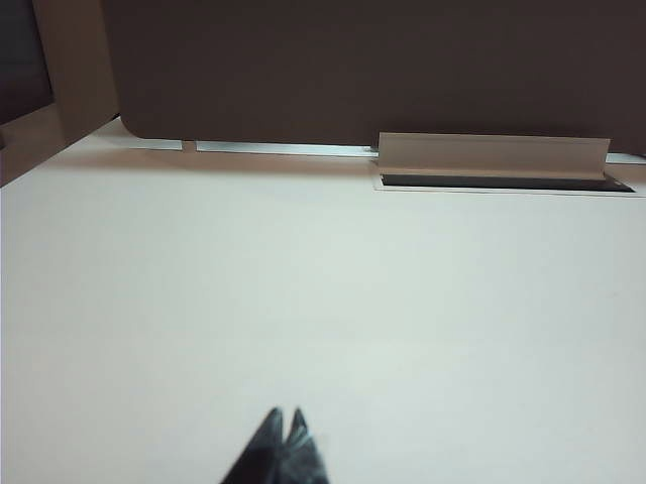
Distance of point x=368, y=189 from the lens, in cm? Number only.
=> 65.7
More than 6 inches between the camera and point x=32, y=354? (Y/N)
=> Y
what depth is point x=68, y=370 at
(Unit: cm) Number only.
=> 32.4
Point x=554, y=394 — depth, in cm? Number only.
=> 31.8
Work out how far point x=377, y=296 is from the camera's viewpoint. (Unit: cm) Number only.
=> 41.6
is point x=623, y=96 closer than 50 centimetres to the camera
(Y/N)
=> N
